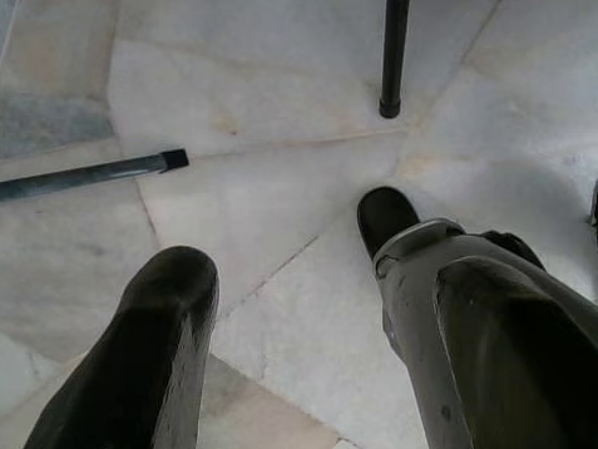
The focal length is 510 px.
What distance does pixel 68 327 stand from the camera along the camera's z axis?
66.3 centimetres

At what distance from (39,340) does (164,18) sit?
0.446 metres

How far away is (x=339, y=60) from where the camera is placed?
604 millimetres

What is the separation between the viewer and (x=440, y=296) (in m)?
0.102

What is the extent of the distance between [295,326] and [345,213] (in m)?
0.155

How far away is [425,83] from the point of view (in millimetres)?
601

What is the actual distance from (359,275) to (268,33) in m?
0.306

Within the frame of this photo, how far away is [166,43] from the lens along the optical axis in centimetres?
61.7

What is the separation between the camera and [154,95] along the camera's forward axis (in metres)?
0.624

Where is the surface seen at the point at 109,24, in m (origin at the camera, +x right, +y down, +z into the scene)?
(-0.228, -0.240, 0.621)

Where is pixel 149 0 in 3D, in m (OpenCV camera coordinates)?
(-0.177, -0.265, 0.614)

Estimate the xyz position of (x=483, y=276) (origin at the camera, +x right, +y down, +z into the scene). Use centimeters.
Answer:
(3.3, 0.9, 9.0)

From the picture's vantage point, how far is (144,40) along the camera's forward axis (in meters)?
0.619

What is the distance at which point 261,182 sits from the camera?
2.046 feet

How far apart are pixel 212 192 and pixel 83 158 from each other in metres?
0.170

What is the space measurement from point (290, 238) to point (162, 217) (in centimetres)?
16.3

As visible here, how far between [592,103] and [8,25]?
70.2 centimetres

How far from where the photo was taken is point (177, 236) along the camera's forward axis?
638mm
